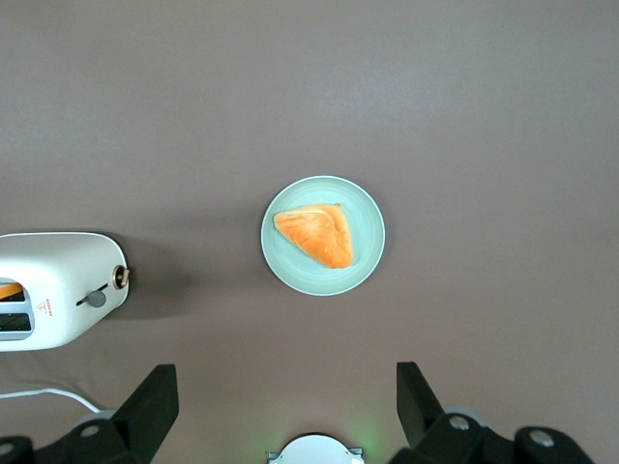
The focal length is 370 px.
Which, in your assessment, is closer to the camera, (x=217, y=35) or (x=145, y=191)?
(x=217, y=35)

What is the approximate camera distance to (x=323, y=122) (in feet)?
1.902

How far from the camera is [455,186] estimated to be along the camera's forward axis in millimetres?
604

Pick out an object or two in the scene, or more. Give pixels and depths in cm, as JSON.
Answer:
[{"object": "toaster button", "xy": [98, 299], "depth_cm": 50.3}]

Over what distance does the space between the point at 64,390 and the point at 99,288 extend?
298mm

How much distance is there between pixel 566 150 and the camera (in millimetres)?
592

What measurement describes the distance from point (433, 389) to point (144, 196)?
0.615 metres

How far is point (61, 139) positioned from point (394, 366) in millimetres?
678

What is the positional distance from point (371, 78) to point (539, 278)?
0.443 meters

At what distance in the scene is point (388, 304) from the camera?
650mm

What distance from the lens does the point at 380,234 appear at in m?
0.605

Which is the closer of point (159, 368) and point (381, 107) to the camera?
point (159, 368)

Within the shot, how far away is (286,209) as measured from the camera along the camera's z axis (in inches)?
23.53

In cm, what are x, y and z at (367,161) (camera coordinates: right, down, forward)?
(8.4, -11.3, 59.4)

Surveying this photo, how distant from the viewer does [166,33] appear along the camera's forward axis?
54.9 centimetres

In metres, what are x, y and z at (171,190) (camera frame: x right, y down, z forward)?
(-0.230, -0.068, 0.602)

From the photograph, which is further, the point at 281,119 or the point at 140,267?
the point at 140,267

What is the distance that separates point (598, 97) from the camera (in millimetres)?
574
